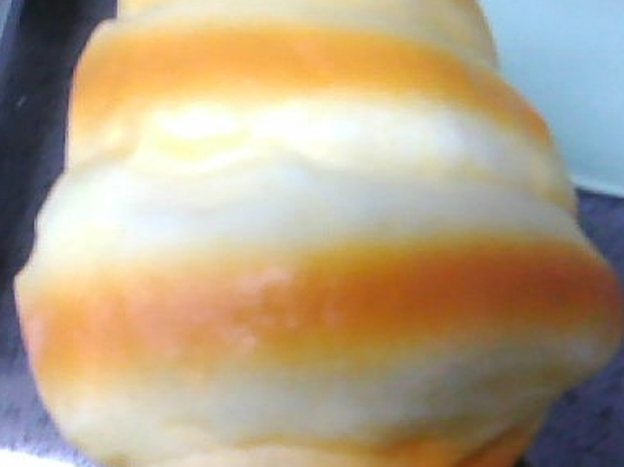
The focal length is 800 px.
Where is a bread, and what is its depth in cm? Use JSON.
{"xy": [323, 283], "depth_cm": 8.1}
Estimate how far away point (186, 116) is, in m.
0.09
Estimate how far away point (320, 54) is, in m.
0.09
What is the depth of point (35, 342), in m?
0.09
